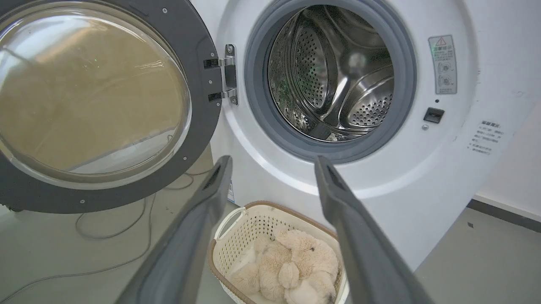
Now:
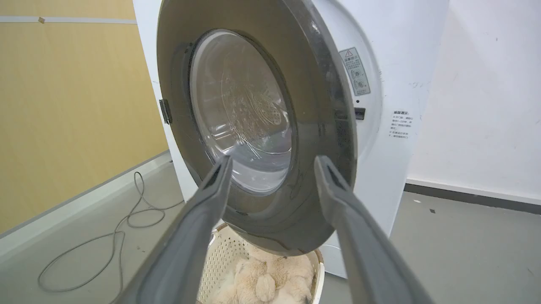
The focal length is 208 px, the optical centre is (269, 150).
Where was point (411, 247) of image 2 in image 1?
[441, 259]
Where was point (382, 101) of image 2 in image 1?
[470, 106]
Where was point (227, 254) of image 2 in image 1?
[251, 231]
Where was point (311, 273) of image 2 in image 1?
[337, 271]
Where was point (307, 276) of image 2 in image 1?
[333, 273]
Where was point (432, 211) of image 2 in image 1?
[470, 225]
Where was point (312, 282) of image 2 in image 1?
[336, 280]
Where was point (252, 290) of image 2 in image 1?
[275, 274]
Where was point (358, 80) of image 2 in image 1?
[445, 76]
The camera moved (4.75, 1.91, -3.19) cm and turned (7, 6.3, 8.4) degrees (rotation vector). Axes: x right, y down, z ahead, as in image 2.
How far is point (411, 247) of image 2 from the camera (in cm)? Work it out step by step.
Same point in image 1: (441, 259)
Lens distortion: too large to triangulate
Depth ≈ 65.8 cm
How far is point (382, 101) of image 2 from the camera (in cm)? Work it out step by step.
Same point in image 1: (470, 106)
Lens distortion: too large to triangulate
Depth ≈ 33.9 cm
